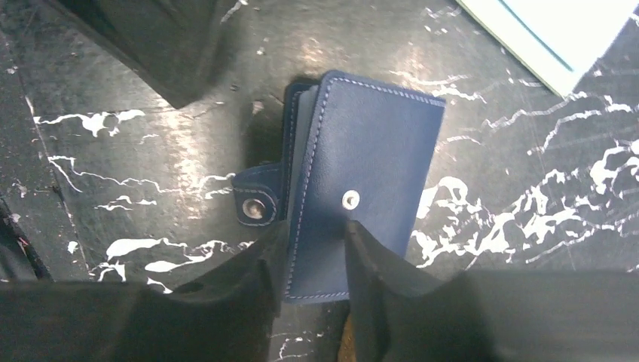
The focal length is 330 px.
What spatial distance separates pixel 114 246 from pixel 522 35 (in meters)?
0.238

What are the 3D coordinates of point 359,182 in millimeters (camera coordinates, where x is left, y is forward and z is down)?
(-17, 139, -1)

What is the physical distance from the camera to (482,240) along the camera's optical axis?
0.699 feet

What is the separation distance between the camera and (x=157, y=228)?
0.550 feet

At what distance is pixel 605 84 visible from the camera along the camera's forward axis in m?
0.195

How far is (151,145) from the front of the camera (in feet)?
0.508

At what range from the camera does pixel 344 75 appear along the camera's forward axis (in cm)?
12.4

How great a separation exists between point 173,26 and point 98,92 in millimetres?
64

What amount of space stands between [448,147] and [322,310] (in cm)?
12.5

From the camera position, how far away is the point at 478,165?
195 mm

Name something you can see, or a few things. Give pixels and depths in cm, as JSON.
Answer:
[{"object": "card holder", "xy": [369, 158], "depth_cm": 13.7}]

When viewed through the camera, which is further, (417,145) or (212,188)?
(212,188)

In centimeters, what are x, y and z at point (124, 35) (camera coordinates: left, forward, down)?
(6.2, 10.2, -4.7)

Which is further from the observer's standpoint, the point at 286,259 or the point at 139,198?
the point at 139,198

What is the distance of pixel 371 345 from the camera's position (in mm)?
79

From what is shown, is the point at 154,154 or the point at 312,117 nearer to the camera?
the point at 312,117

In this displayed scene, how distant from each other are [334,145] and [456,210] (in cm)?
11.1

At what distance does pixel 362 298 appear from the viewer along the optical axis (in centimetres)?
9.2
